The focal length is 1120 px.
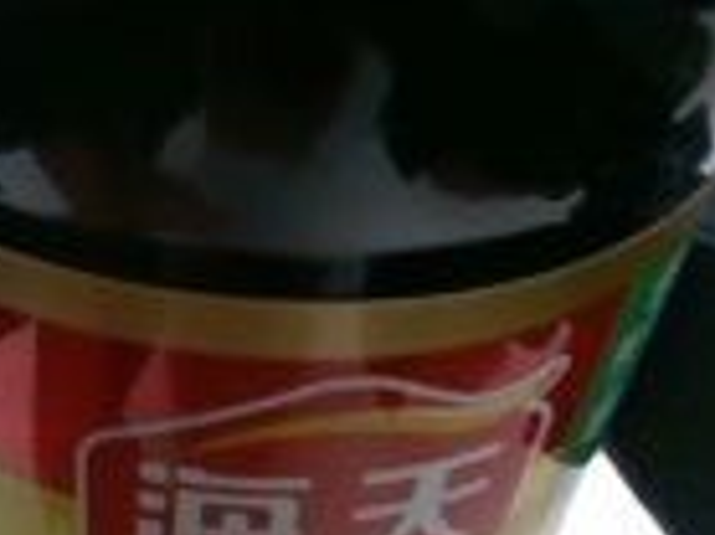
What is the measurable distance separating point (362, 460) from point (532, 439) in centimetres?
1.3

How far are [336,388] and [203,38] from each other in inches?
0.91

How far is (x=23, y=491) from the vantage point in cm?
7.0

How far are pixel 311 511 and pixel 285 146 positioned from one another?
0.03 m

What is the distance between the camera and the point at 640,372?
0.10 metres

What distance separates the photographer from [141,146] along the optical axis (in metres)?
0.05

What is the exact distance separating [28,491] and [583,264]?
3.7 centimetres

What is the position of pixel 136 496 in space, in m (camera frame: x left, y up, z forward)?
(0.014, -0.014, 0.068)

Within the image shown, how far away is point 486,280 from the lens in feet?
0.21

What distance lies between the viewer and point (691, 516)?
0.10m

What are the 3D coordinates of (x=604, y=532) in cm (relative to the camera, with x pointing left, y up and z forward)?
(-4.4, -4.9, 21.7)

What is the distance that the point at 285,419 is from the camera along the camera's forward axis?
0.214ft

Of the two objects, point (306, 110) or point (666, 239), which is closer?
point (306, 110)

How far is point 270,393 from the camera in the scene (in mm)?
64

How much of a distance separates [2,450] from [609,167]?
40 millimetres

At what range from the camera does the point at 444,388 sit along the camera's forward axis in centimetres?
6.7

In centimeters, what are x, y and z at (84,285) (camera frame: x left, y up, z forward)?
(1.5, -0.1, 6.0)

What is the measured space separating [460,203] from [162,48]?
0.02 metres

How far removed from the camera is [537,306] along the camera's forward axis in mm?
67
